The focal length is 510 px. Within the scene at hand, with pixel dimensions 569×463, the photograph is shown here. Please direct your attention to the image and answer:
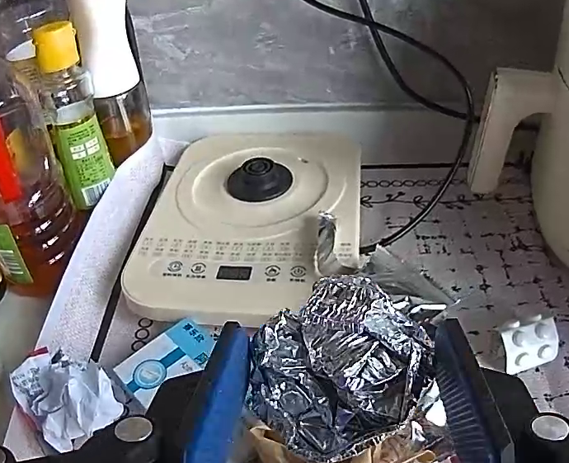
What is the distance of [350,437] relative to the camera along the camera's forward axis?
0.108 metres

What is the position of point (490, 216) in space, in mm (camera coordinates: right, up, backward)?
(179, 12, -419)

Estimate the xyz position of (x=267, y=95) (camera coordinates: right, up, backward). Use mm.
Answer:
(-18, 134, -491)

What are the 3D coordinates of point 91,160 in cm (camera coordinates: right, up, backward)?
(-16.5, 5.8, -40.7)

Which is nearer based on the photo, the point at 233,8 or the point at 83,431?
the point at 83,431

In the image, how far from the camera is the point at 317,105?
1.616 feet

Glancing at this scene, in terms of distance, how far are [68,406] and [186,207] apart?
0.679ft

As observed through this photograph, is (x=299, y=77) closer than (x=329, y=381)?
No

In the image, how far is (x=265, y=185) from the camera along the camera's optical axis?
1.377ft

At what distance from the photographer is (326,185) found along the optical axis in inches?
16.79

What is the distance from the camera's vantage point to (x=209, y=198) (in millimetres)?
426

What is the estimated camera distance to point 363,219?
43.1cm

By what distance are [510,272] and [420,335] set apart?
0.290 metres

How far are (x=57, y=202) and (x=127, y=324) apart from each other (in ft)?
0.355

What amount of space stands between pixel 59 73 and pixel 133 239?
15.6 centimetres

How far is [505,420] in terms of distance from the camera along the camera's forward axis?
7.5cm

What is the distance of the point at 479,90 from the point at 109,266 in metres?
0.382

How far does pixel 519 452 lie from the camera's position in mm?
70

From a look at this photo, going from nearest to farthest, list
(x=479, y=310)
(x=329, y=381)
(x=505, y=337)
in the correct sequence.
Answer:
(x=329, y=381), (x=505, y=337), (x=479, y=310)

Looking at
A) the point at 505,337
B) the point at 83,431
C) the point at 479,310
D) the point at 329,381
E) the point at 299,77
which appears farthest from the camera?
the point at 299,77

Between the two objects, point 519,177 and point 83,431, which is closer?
point 83,431

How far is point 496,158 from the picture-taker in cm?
38.6

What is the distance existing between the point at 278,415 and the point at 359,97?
417mm
